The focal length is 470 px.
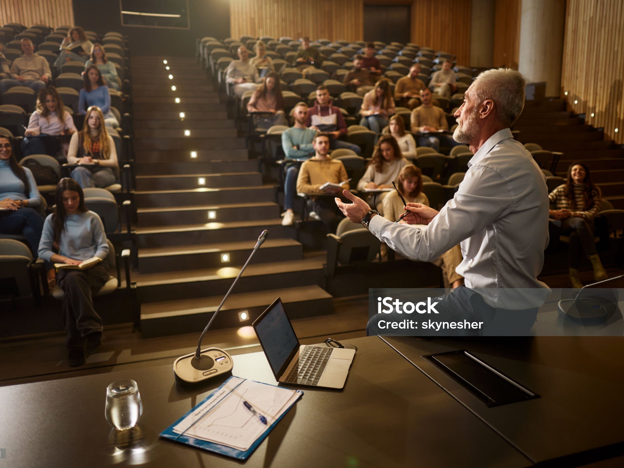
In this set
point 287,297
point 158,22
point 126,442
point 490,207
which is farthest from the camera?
point 158,22

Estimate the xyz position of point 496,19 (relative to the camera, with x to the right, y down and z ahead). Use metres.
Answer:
(4.28, -4.99, 10.99)

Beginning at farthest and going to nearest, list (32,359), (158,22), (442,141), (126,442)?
1. (158,22)
2. (442,141)
3. (32,359)
4. (126,442)

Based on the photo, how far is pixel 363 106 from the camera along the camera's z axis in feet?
18.1

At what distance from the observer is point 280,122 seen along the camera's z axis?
16.8ft

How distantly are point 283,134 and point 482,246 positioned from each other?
11.1 ft

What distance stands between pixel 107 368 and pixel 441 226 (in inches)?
81.1

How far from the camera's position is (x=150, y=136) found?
5.20 meters

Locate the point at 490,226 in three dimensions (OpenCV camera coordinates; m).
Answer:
(0.46, -0.02, 1.23)

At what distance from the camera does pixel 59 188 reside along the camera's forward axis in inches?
113

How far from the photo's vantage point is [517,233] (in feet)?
3.98

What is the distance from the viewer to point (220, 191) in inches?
168

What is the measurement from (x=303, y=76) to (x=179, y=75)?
2.13 m

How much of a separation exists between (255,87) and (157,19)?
17.5 feet

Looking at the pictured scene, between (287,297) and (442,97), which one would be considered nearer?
(287,297)

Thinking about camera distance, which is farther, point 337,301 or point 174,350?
point 337,301

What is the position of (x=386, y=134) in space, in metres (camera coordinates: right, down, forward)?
(0.68, -0.92, 4.32)

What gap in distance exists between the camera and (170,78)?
7.23 metres

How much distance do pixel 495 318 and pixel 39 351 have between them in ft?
8.37

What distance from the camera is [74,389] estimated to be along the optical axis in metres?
1.11

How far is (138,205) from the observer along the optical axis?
13.3 feet

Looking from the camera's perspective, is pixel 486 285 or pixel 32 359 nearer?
pixel 486 285

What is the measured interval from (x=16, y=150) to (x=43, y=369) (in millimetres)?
2598
